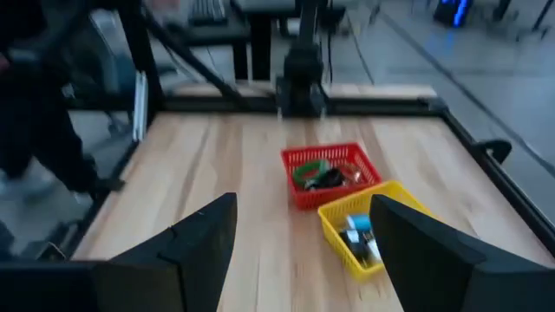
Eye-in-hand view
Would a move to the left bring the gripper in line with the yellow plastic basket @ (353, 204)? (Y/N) N
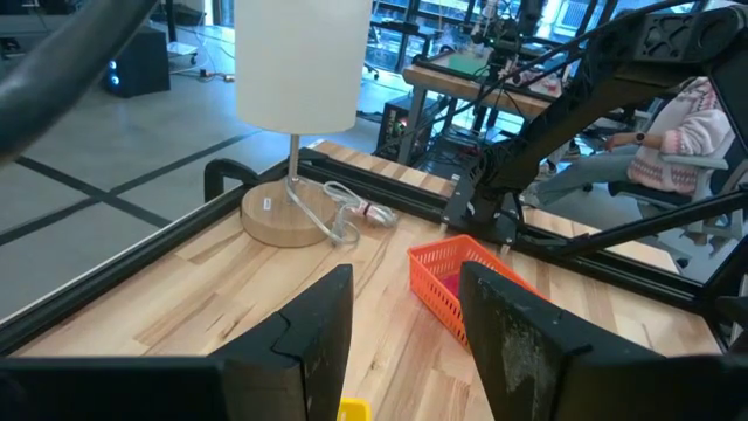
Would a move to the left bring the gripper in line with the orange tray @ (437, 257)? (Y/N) N
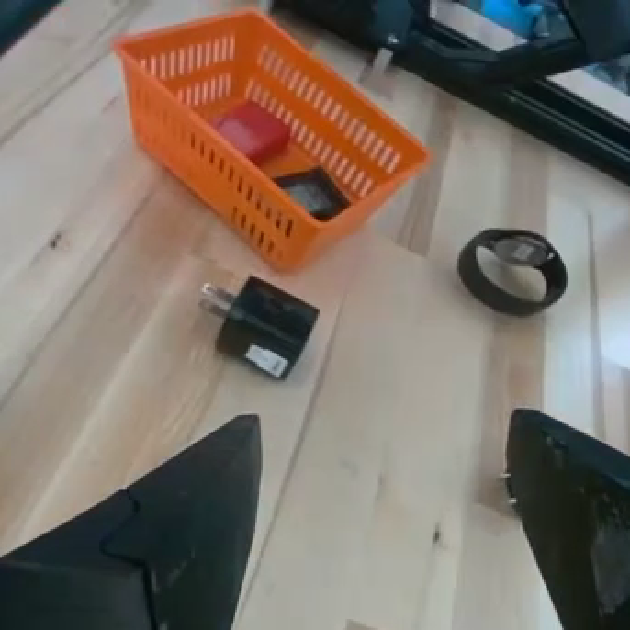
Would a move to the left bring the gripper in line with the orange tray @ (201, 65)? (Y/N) Y
